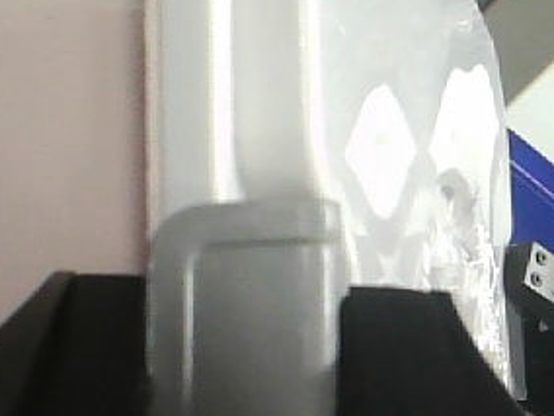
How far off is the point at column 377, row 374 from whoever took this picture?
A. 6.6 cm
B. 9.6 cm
B
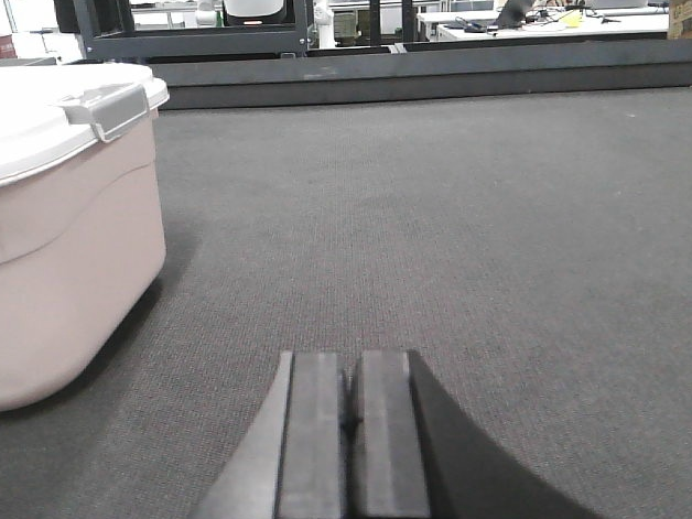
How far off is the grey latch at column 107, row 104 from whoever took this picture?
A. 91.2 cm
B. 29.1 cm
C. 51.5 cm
B
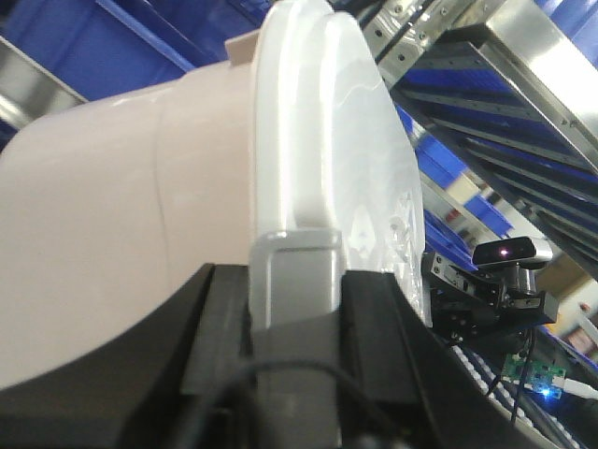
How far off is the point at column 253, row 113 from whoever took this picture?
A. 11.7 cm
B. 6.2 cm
A
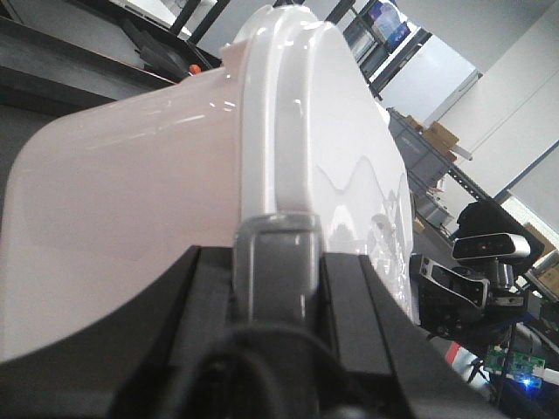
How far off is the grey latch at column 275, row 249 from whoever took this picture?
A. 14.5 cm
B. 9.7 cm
B
